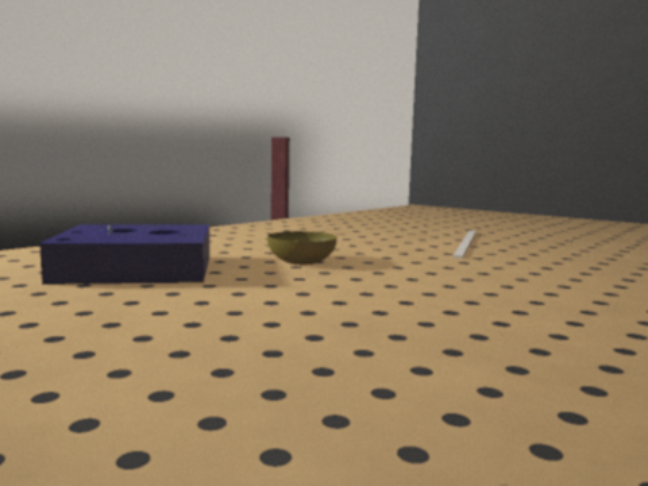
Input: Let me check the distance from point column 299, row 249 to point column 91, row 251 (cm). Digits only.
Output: 22.3
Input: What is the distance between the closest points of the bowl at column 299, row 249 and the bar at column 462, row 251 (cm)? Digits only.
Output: 16.3
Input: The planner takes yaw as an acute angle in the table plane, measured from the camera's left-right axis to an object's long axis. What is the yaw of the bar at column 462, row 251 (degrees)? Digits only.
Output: 71
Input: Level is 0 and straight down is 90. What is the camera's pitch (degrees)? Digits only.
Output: 9
